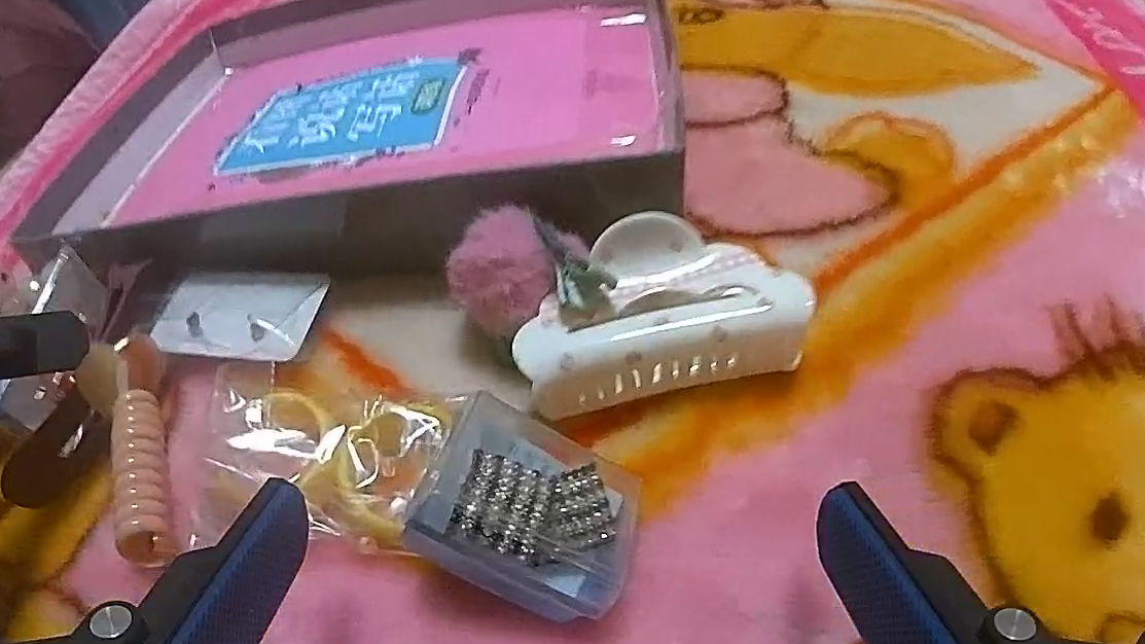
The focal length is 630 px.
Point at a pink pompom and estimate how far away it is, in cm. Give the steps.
Pixel: (502, 271)
Edges: (463, 309), (538, 234)
Size in pixels = √((538 - 463)² + (309 - 234)²) = 106 px
True size ≈ 2.8 cm
Depth = focal length × true size / size in pixels = 630 × 2.8 / 106 = 16.6 cm
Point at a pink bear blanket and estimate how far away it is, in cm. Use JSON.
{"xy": [1096, 349], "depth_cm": 14.6}
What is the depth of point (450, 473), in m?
0.119
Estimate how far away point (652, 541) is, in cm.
13.6
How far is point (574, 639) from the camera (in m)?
0.123
